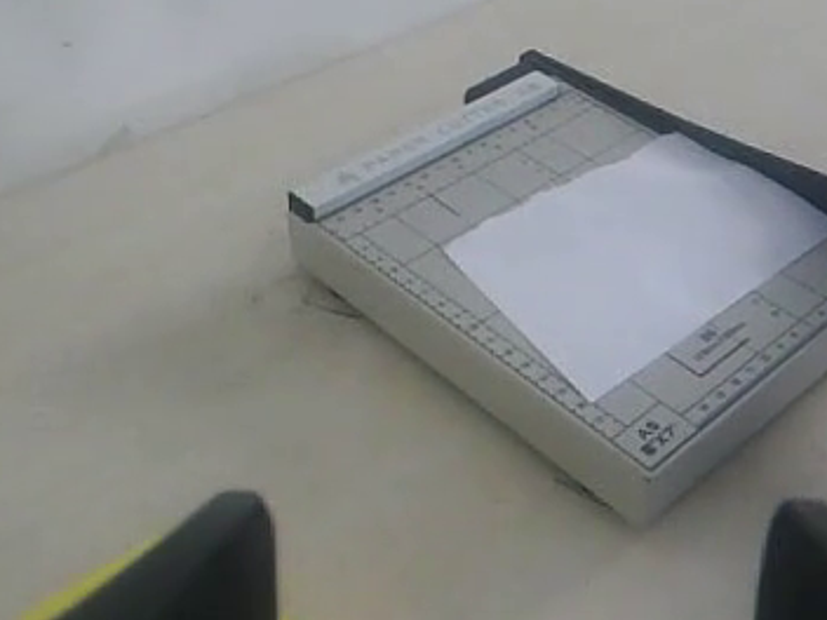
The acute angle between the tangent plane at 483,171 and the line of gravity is 89 degrees.
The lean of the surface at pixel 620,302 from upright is 89 degrees.
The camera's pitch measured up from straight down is 47 degrees.
